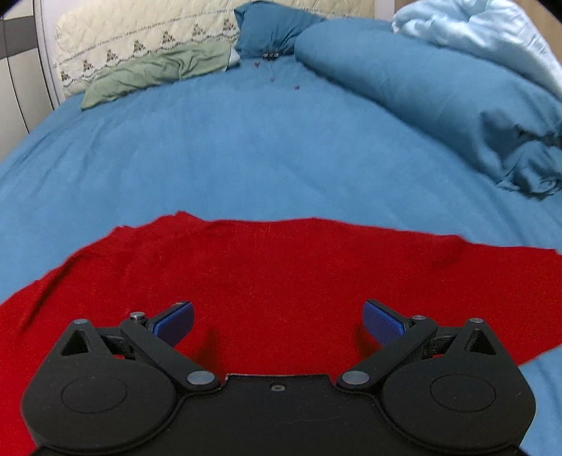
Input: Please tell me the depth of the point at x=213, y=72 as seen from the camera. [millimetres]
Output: 844mm
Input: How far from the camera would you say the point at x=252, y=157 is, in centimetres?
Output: 36.0cm
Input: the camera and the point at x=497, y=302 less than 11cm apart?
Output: no
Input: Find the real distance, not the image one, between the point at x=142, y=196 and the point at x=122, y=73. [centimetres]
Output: 94.1cm
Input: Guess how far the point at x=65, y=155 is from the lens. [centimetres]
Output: 45.5cm
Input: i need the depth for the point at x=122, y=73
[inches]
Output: 30.4in
